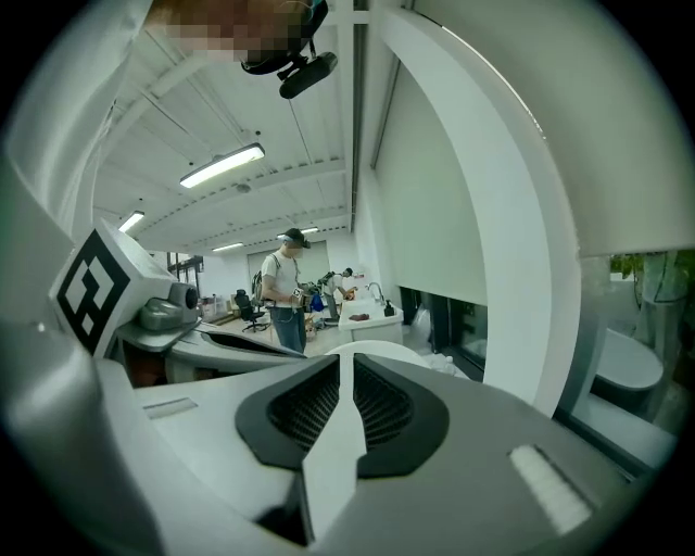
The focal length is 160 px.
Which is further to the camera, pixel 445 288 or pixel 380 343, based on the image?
pixel 380 343

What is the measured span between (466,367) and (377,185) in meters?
2.164

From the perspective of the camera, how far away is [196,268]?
4442mm

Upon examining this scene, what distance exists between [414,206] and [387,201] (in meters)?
0.731

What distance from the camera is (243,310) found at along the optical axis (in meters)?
4.042

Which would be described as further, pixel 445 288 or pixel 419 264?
pixel 419 264

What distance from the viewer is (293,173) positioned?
2239 mm

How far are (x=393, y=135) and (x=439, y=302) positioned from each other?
1.446 meters

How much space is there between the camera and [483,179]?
0.333 meters

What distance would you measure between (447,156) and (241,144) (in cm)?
222.1

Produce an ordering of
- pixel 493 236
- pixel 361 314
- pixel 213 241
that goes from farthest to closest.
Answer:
1. pixel 213 241
2. pixel 361 314
3. pixel 493 236

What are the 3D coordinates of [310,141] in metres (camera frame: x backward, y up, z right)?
(-1.747, 1.723, -0.460)

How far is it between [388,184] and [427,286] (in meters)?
1.168

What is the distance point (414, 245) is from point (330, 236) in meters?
4.163

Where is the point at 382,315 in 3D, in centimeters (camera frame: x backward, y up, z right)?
(-133.4, -33.7, 31.0)

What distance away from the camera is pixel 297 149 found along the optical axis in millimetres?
1837

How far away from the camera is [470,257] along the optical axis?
60.8cm

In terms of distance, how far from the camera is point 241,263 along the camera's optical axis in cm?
477.2

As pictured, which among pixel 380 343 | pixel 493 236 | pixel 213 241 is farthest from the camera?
pixel 213 241

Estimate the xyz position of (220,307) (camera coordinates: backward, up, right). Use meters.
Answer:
(-4.973, -1.163, -4.443)

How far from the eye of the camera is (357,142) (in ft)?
5.827

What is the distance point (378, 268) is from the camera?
78.56 inches

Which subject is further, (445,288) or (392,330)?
(392,330)
